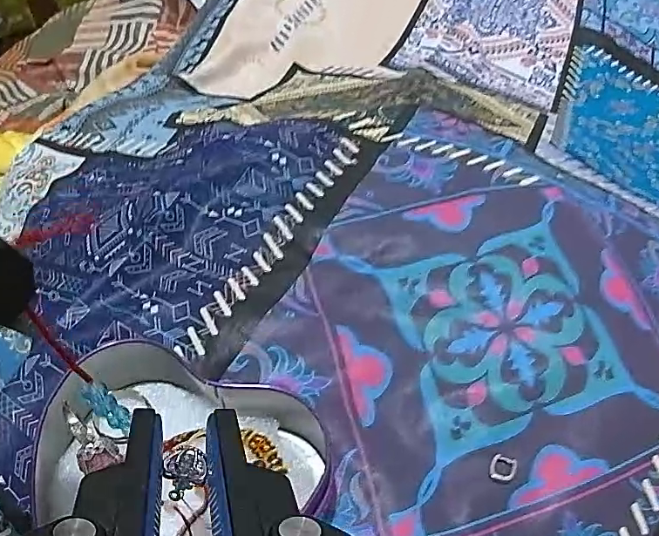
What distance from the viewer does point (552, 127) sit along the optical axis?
364 mm

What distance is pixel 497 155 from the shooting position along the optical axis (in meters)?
0.282

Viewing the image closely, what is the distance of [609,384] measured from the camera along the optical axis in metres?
0.195

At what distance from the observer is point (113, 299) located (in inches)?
9.10

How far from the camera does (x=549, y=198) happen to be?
259 millimetres

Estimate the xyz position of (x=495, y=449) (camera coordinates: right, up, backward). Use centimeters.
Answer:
(6.6, -6.6, -19.0)

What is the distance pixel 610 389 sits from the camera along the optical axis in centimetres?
19.4

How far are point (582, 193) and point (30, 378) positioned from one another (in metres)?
0.292

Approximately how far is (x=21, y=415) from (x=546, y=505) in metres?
0.221

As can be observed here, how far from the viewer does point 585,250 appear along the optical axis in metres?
0.235

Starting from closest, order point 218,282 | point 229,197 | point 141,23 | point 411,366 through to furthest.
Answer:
point 411,366, point 218,282, point 229,197, point 141,23

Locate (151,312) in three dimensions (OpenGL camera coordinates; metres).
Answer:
(-0.077, -0.019, -0.225)

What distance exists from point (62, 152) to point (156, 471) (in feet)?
1.164

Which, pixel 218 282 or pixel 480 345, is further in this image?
pixel 218 282

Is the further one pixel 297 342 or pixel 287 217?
pixel 287 217

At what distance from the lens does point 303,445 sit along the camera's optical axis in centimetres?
16.4

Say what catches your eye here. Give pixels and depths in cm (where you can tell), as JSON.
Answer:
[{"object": "silver ornament", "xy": [186, 465], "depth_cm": 16.1}, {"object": "cord", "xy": [61, 349]}, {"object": "small silver ring", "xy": [502, 465]}, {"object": "heart-shaped tin", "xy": [278, 401], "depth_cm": 17.1}, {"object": "blue bead charm", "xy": [103, 403], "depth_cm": 16.9}, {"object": "patchwork quilt", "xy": [495, 206], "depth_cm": 25.2}]

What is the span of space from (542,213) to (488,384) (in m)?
0.093
